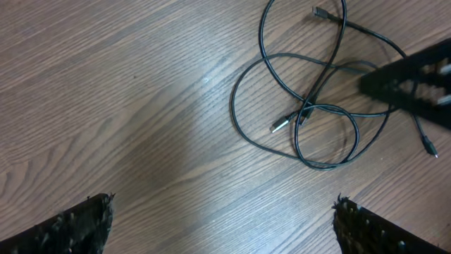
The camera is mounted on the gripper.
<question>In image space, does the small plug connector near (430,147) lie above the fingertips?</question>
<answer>yes</answer>
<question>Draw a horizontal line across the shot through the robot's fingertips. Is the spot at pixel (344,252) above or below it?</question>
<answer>below</answer>
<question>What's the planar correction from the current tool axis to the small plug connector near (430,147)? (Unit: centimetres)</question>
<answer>right 33.2, down 12.0</answer>
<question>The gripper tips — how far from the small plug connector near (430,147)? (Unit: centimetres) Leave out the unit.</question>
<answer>43.0</answer>
